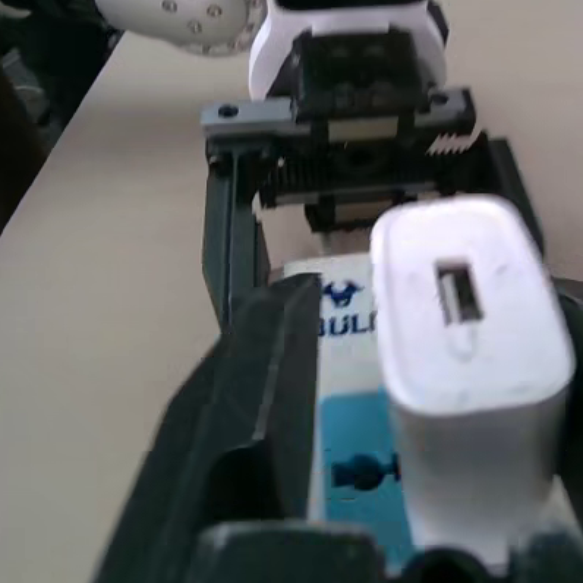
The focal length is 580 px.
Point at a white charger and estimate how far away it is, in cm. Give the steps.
Pixel: (473, 342)
Endpoints: (390, 396), (574, 364)
Span in the image = sqrt((574 - 390)^2 + (396 - 364)^2) = 187 px
True span ≈ 2.3 cm
Depth = focal length * true span / span in the image = 580 * 2.3 / 187 = 7.1 cm
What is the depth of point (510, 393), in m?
0.068
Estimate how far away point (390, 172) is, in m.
0.168
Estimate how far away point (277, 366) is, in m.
0.069
